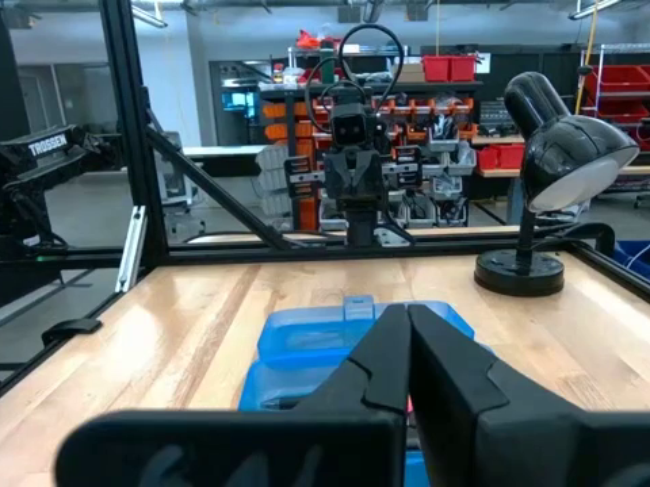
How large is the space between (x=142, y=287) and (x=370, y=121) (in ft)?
1.354

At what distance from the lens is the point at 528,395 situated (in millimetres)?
58

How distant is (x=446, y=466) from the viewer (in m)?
0.071

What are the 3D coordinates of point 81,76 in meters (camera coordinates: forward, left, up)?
(4.683, 2.466, 1.708)

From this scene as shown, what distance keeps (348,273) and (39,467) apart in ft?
1.457

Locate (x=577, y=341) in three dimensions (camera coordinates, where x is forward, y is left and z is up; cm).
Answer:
(45.2, -27.5, -10.7)

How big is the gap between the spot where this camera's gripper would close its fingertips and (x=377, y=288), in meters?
0.520

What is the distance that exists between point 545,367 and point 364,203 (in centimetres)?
40.9

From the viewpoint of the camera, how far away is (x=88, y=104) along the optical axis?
473.9 cm

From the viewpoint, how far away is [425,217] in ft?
7.601

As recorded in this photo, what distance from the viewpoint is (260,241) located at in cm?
80.1

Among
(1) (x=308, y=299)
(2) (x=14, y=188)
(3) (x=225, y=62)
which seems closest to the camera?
(1) (x=308, y=299)

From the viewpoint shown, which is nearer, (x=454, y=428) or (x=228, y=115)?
(x=454, y=428)

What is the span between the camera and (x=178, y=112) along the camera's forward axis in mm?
4686

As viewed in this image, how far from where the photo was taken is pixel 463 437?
6.0 cm

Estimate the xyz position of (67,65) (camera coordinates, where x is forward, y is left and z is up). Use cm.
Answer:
(466.0, 259.8, 180.5)

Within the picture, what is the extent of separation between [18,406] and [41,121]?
17.289 ft

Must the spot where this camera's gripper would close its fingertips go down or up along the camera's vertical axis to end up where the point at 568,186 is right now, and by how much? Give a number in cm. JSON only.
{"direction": "up", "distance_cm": 7.9}

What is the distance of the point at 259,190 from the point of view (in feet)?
9.077

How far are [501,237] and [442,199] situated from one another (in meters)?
1.544

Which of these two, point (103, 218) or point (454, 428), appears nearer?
point (454, 428)

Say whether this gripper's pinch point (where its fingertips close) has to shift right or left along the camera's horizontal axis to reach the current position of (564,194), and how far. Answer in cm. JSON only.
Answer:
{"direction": "right", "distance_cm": 23.2}

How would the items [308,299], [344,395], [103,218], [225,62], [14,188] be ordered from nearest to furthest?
[344,395] → [308,299] → [14,188] → [103,218] → [225,62]

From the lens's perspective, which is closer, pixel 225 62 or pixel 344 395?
pixel 344 395

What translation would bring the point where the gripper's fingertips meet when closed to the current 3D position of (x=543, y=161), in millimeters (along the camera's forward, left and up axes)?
(343, -215, 107)

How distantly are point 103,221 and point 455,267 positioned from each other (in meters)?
3.400

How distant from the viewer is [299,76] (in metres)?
2.713
